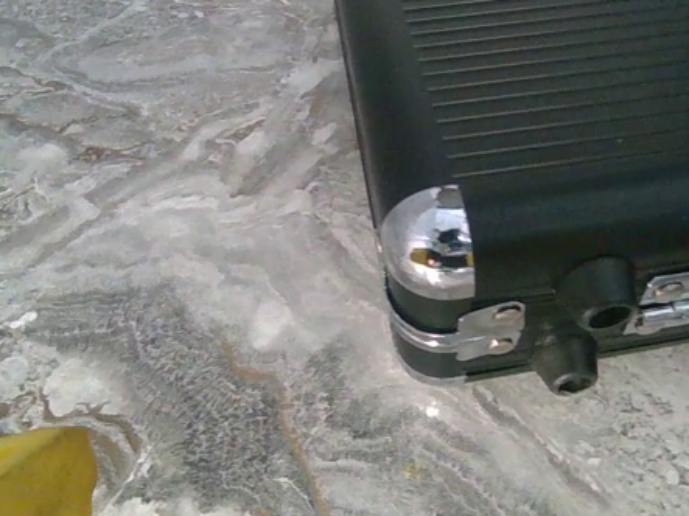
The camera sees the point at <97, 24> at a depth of 27.2 centimeters.
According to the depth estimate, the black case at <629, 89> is 12.0 centimeters from the camera.
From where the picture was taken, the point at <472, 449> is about 14.8 centimeters away.
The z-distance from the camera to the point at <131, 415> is 16.5 centimeters.
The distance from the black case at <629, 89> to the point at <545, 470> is 8.9 centimeters.
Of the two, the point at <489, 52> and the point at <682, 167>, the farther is the point at <489, 52>.
